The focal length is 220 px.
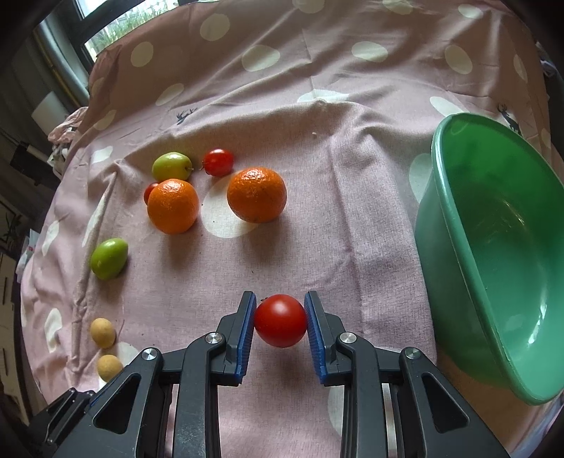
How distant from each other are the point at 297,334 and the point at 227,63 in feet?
1.383

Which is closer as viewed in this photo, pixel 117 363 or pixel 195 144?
pixel 117 363

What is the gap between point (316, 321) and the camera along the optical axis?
0.300ft

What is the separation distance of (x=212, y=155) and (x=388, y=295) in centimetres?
18.0

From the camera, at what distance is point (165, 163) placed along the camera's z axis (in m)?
0.181

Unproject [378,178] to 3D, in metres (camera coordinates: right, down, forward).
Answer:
(0.066, -0.043, 0.134)

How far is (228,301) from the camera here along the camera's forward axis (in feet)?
0.478

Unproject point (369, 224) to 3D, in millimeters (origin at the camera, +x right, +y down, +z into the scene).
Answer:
(56, -11, 129)

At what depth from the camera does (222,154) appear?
18.2cm

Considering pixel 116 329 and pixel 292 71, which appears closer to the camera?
pixel 116 329

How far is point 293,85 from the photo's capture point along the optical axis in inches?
9.92

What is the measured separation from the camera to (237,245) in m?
0.164

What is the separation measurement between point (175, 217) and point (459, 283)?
0.589 feet

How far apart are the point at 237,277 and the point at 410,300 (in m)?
0.114

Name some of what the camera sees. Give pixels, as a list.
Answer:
- green bowl (494,254)
- window (105,28)

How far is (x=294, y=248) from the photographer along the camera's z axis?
153 mm

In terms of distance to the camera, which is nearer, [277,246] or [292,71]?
[277,246]

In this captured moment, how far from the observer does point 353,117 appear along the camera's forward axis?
0.165 m
